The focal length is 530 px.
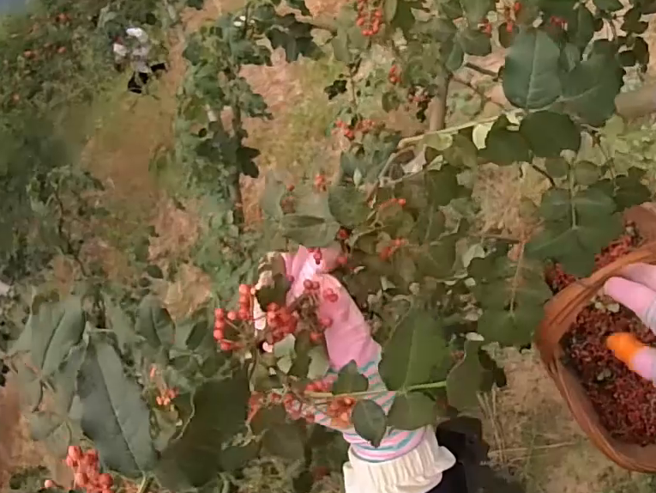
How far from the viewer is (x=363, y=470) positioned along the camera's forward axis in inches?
12.38

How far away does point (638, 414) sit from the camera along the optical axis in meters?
0.662

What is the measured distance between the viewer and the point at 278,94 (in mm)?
3805

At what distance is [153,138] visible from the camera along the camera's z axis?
15.708 feet

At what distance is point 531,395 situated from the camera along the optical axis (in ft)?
4.724

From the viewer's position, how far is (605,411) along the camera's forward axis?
0.735 m

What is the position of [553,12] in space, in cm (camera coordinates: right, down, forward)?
(17.1, -18.7, 35.9)

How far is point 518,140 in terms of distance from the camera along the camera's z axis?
0.739 ft

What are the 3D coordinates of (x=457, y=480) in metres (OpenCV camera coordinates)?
(0.086, 0.164, 0.335)

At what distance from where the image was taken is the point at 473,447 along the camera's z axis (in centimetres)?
35.0

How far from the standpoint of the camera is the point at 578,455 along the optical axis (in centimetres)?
132.2

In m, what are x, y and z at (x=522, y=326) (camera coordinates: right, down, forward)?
(0.142, 0.059, 0.366)
